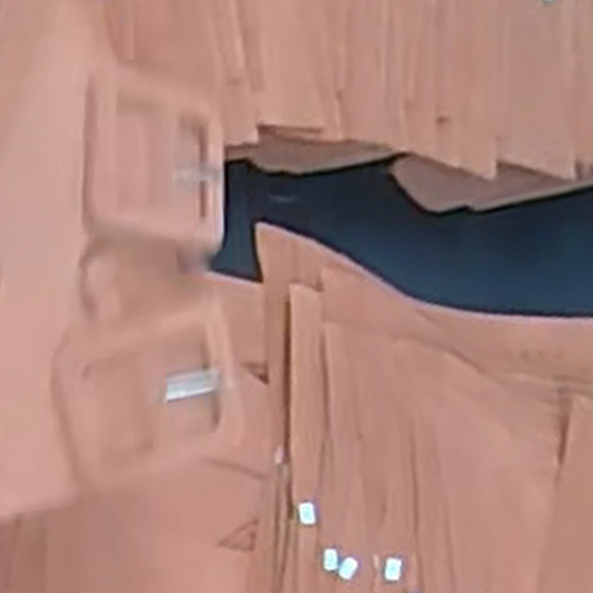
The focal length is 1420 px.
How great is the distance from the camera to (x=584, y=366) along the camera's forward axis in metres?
0.576

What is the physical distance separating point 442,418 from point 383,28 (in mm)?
162

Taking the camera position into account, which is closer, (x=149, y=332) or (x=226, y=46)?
(x=149, y=332)

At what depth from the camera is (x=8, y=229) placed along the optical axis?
0.385 meters

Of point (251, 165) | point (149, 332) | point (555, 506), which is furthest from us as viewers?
point (251, 165)

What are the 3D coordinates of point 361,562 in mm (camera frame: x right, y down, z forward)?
(24, 100, 538)

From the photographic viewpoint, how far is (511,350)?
578 mm

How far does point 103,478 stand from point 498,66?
10.55 inches

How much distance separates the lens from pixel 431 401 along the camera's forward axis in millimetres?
535

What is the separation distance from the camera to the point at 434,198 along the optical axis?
61.1 cm

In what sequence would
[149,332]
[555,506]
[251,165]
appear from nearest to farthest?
[149,332] → [555,506] → [251,165]

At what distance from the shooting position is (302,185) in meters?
0.612

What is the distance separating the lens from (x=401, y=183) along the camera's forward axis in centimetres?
61.5

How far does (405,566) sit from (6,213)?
0.752 ft

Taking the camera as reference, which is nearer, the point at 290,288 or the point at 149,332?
the point at 149,332

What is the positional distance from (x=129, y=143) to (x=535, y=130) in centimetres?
21.7

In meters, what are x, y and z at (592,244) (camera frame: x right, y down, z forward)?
(0.122, -0.021, 0.605)

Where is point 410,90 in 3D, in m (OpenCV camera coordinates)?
(0.045, -0.081, 0.573)

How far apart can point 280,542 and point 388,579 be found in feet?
0.142

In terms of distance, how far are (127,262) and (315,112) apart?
0.189 meters

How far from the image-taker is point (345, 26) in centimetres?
58.3

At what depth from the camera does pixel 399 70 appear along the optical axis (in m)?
0.577
